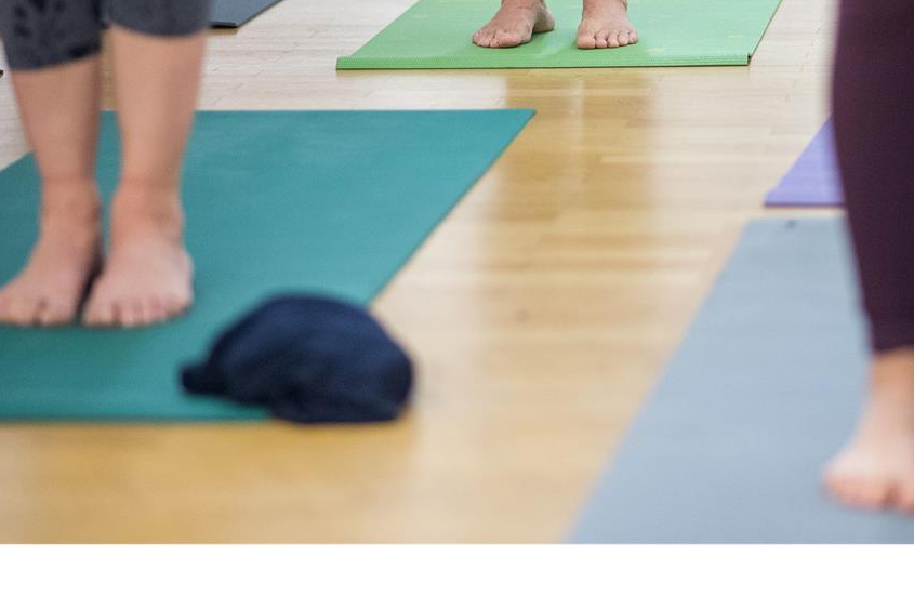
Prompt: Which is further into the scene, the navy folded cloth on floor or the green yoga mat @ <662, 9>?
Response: The green yoga mat.

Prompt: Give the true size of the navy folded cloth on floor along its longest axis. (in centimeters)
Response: 20 centimetres.

